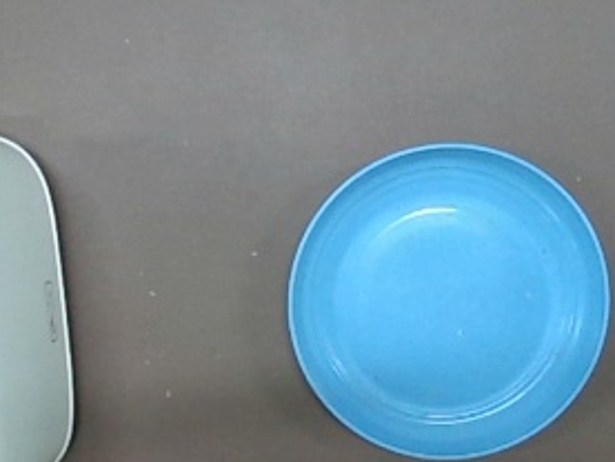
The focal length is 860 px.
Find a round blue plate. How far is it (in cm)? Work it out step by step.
Pixel: (449, 280)
Endpoints: (289, 302), (609, 302)
Size in pixels = 609 − 289 = 320 px
Actual size ≈ 19.5 cm
Depth = focal length × actual size ÷ size in pixels = 860 × 19.5 ÷ 320 = 52.4 cm
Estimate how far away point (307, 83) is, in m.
0.548
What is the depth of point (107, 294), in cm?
57.1
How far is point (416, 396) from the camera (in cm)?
55.5
